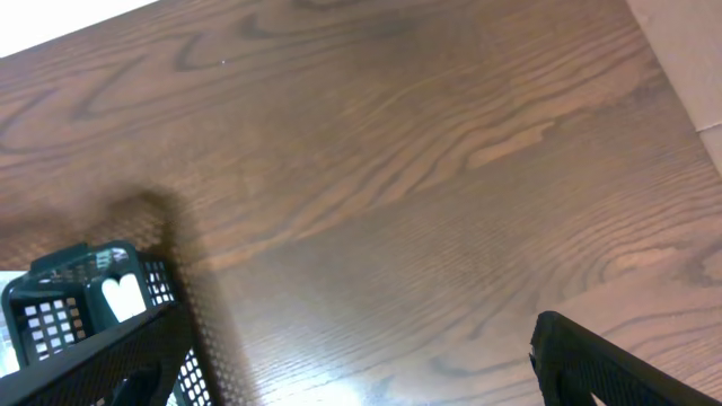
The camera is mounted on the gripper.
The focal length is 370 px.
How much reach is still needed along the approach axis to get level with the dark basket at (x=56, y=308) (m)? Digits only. 0.222
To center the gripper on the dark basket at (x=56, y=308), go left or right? left
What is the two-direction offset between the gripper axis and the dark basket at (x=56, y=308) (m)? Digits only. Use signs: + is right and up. (-0.314, -0.186)
